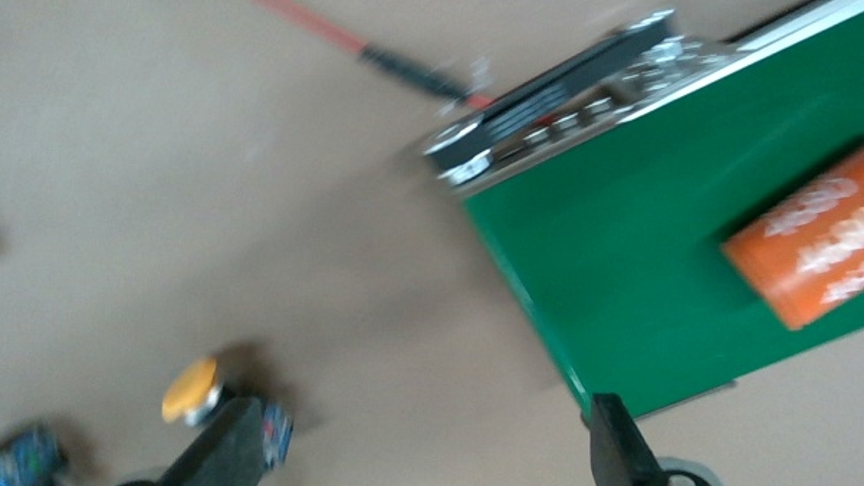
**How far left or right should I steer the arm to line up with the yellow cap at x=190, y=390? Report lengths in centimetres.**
left 15.4 centimetres

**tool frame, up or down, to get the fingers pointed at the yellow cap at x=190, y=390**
down

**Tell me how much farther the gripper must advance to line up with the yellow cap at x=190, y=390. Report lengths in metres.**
0.161 metres

